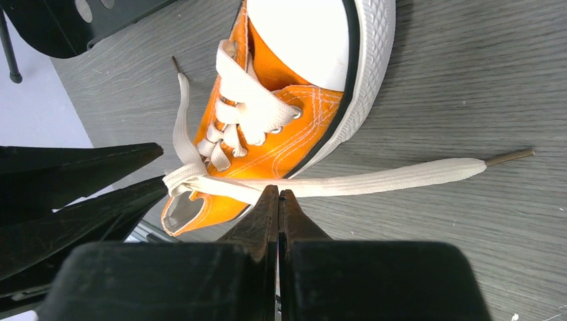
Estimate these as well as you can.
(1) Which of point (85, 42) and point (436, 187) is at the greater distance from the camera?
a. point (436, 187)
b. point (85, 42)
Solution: b
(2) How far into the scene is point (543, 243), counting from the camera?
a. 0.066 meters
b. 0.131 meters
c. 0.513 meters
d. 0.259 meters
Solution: b
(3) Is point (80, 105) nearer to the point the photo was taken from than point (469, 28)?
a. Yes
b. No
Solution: b
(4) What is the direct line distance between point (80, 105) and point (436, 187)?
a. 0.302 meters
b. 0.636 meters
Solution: b
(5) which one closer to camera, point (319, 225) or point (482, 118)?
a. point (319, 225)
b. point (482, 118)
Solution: b
